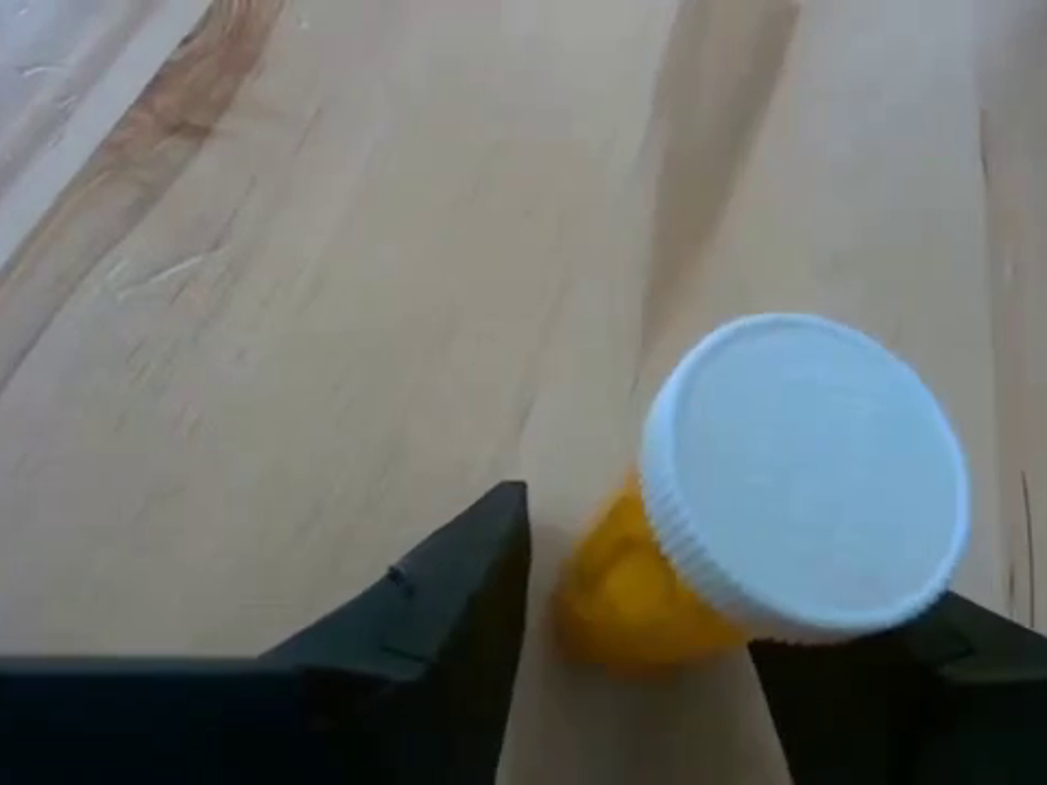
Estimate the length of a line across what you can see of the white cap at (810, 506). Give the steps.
True size ≈ 2.7 cm
Edges: (763, 316), (843, 637)
Size in the image = sqrt((843 - 763)^2 + (637 - 316)^2) = 331 px
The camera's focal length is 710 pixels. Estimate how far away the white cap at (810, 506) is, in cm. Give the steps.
Depth = focal length * true size / size in the image = 710 * 2.7 / 331 = 5.8 cm
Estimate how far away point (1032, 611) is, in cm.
12.0
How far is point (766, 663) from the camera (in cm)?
9.1
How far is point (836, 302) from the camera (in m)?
0.14
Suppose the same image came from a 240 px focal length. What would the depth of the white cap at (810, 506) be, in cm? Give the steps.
Depth = focal length * true size / size in the image = 240 * 2.7 / 331 = 2.0 cm
